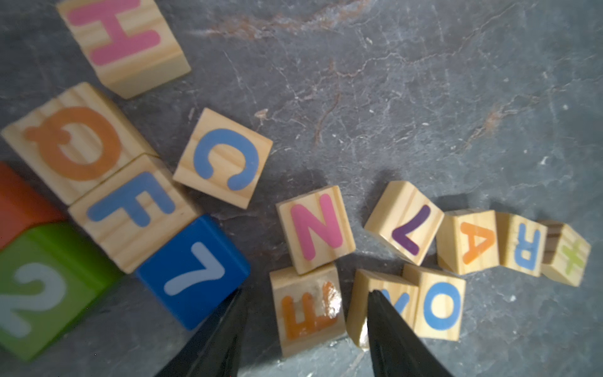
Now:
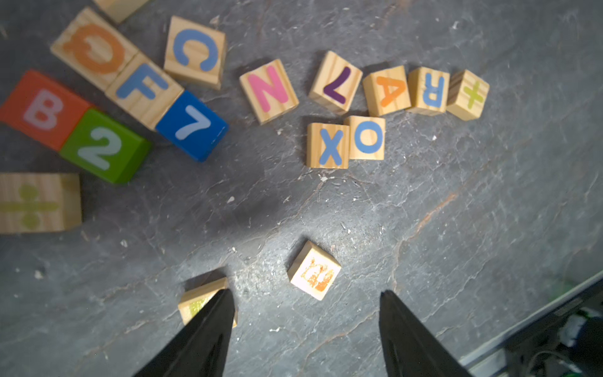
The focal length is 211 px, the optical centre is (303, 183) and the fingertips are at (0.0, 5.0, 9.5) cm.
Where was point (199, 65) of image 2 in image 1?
[227, 181]
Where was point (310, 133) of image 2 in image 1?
[366, 293]
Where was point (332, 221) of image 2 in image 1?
out of view
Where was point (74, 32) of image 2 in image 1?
[51, 114]
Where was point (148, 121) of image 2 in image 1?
[125, 260]
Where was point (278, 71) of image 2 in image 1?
[334, 203]
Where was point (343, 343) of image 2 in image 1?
out of view
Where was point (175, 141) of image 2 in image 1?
[160, 296]
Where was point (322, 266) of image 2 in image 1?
out of view
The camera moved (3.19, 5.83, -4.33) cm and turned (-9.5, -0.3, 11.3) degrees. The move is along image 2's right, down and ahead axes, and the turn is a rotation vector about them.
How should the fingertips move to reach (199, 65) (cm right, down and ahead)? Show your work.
Same point in image 1: (227, 181)
Lens distortion: small
Without the rotation = (227, 181) rotated by (9.5, 0.3, -11.3) degrees = (225, 161)
Disparity in y = 161 − 65 = 96 px
Pixels from centre = 161 − 183 = -22 px
Depth = (focal length × move down − pixels from centre × move ahead) / disparity = (211 × 5.83 − (-22) × (-4.33)) / 96 = (1230.13 − 95.26) / 96 = 1134.87 / 96 = 11.8 cm
Right of the camera ≈ -5.8 cm
Down from the camera ≈ -6.2 cm
From the fingertips = (right, down, depth) − fingertips = (-5.8, -6.2, 11.8) − (0.0, 5.0, 9.5) = (-5.8, -11.2, 2.3) cm
Is that point where the fingertips would close? no
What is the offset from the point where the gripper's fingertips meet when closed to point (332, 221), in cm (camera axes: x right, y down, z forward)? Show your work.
Same point in image 1: out of view, so can't triangulate
Depth ≈ 17.3 cm
Right of the camera ≈ 2.3 cm
Down from the camera ≈ 2.9 cm
From the fingertips = (right, down, depth) − fingertips = (2.3, 2.9, 17.3) − (0.0, 5.0, 9.5) = (2.3, -2.1, 7.8) cm
Is that point where the fingertips would close? no
